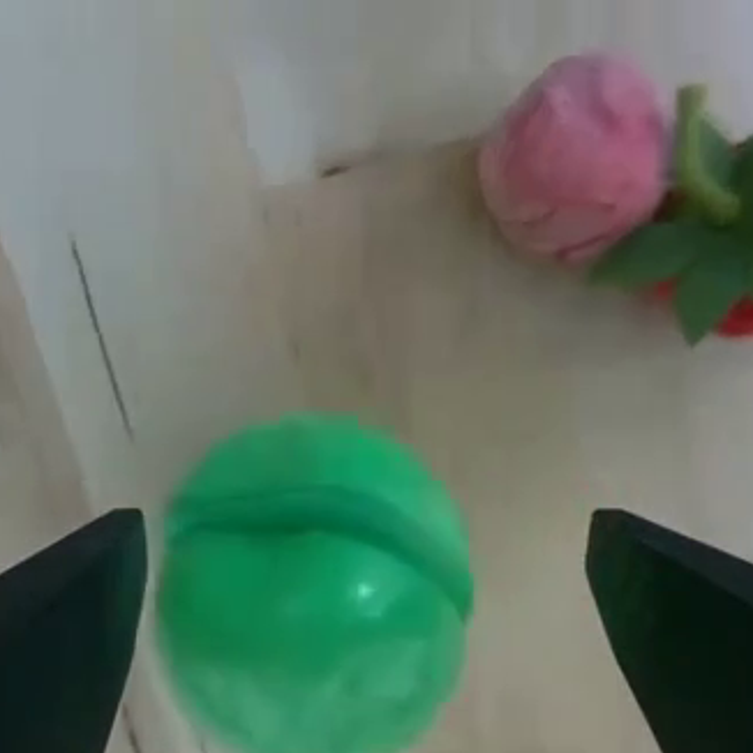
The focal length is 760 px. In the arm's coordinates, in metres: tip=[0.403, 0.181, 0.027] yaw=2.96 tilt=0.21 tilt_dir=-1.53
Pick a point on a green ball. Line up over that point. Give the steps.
Green ball: at (317, 587)
Going straight down, the gripper lands at: (391, 546)
Gap right in the image ≈ -0.011 m
Gap up in the image ≈ -0.003 m
Image right, in the arm's axes = (cos(yaw), sin(yaw)) = (cos(2.96), sin(2.96)) = (-0.984, 0.181)
Image up, in the arm's axes = (-sin(yaw), cos(yaw)) = (-0.181, -0.984)
Move = gap right * image right + gap up * image up = -0.011 * (-0.984, 0.181) + (-0.003) * (-0.181, -0.984) = (0.011, 0.001) m
New position = tip + move = (0.403, 0.181) + (0.011, 0.001) = (0.414, 0.182) m
Distance to move = sqrt(0.011^2 + 0.001^2) = 0.011 m
Already lined up (within 0.02 m)? 0.011 < 0.02, so yes
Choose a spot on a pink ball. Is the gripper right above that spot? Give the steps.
Pink ball: at (576, 151)
Going straight down, the gripper lands at: (391, 546)
Gap right in the image ≈ 0.025 m
Gap up in the image ≈ 0.056 m
Image right, in the arm's axes = (cos(yaw), sin(yaw)) = (cos(2.96), sin(2.96)) = (-0.984, 0.181)
Image up, in the arm's axes = (-sin(yaw), cos(yaw)) = (-0.181, -0.984)
Move = gap right * image right + gap up * image up = 0.025 * (-0.984, 0.181) + 0.056 * (-0.181, -0.984) = (-0.035, -0.051) m
New position = tip + move = (0.403, 0.181) + (-0.035, -0.051) = (0.368, 0.130) m
Distance to move = sqrt((-0.035)^2 + (-0.051)^2) = 0.062 m
Lined up (within 0.02 m)? 0.062 >= 0.02, so no
